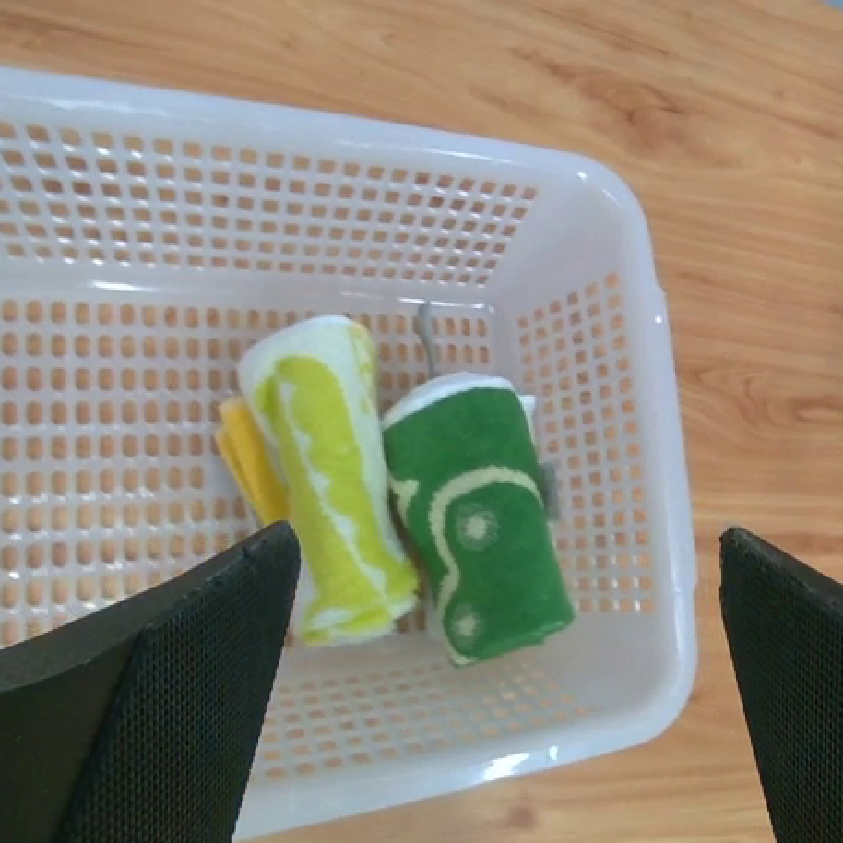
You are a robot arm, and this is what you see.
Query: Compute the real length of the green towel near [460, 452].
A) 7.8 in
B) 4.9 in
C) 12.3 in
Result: B)
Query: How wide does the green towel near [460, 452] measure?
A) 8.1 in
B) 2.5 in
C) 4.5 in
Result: B)
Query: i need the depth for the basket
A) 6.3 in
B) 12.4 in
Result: B)
